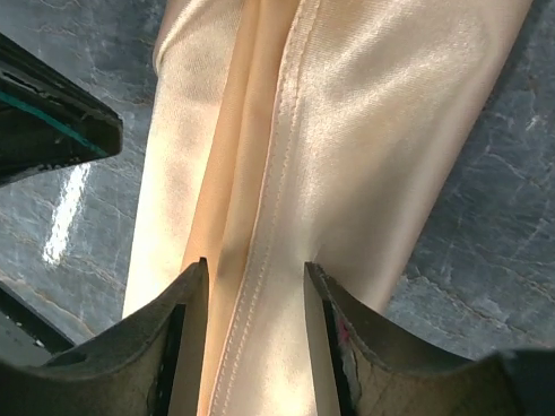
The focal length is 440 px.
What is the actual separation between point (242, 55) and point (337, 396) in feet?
0.325

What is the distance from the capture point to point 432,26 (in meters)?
0.115

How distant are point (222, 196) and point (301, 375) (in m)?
0.071

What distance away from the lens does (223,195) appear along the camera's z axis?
0.149m

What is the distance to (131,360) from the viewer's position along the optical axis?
71 mm

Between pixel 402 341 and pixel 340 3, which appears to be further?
pixel 340 3

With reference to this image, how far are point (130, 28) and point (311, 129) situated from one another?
0.077 m

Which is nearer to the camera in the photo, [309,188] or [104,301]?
[309,188]

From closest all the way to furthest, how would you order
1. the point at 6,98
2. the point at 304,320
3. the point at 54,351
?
the point at 6,98 → the point at 304,320 → the point at 54,351

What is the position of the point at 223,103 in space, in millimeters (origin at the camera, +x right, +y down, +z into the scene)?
(-18, -34, 142)

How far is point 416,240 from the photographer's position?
0.461ft

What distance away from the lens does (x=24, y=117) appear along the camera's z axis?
0.382 feet

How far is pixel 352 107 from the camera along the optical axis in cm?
12.6

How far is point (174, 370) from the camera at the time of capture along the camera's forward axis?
0.087 meters

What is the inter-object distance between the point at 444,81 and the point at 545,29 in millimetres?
26

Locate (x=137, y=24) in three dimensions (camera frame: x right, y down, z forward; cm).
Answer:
(-4.9, -6.4, 15.2)

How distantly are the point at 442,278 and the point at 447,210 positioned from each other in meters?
0.024

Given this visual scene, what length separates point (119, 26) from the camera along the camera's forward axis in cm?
15.5

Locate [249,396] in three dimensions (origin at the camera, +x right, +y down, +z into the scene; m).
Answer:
(-0.011, 0.071, 0.165)

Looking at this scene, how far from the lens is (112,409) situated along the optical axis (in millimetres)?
52

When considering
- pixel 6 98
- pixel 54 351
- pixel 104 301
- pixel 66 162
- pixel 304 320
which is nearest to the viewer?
pixel 6 98

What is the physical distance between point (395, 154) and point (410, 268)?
43 mm

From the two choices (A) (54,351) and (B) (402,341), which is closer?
(B) (402,341)
